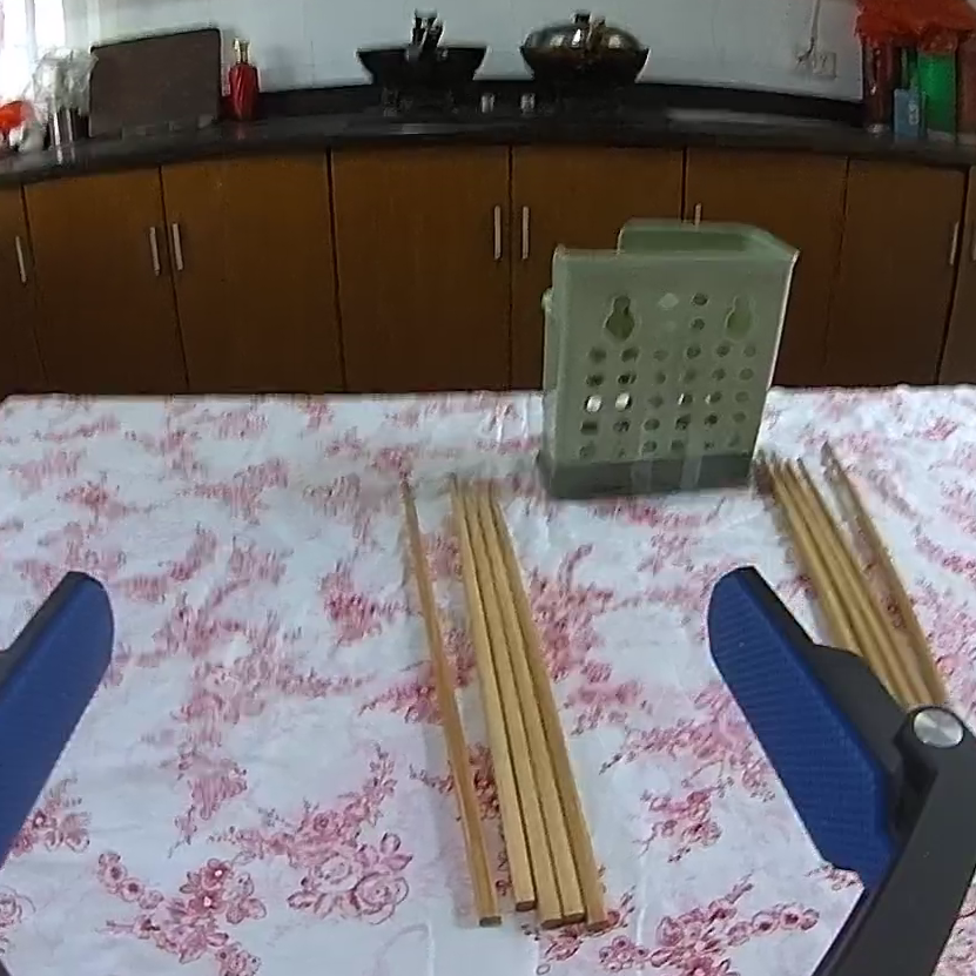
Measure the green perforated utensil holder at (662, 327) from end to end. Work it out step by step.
Physical size ≈ 15.2 cm
Edge pixels: (664, 491), (672, 223)
Apparent size = sqrt((672 - 664)^2 + (491 - 223)^2) = 268 px
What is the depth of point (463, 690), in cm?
26.9
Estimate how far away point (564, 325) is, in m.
0.352
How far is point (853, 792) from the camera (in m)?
0.063
